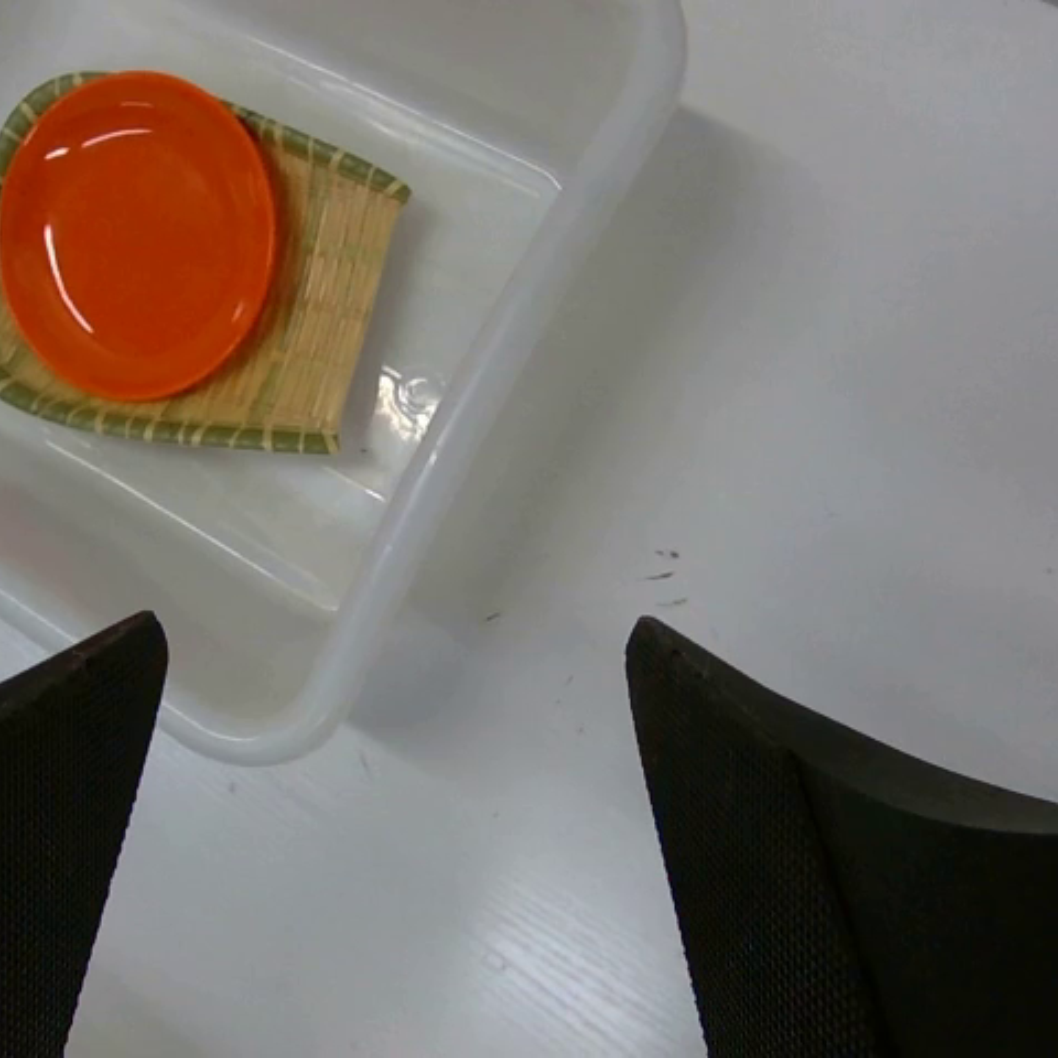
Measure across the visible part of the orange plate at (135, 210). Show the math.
Real size ≈ 15.0 cm
Edges: (135, 73), (135, 400)
Apparent size = 400 − 73 = 327 px
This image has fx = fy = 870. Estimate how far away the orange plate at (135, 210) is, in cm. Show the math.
Distance = focal length × real size / apparent size = 870 × 15.0 / 327 = 39.9 cm
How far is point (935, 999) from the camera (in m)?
0.063
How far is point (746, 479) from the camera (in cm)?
39.4
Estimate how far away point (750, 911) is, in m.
0.094
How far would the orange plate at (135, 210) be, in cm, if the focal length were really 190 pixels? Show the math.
Distance = focal length × real size / apparent size = 190 × 15.0 / 327 = 8.7 cm
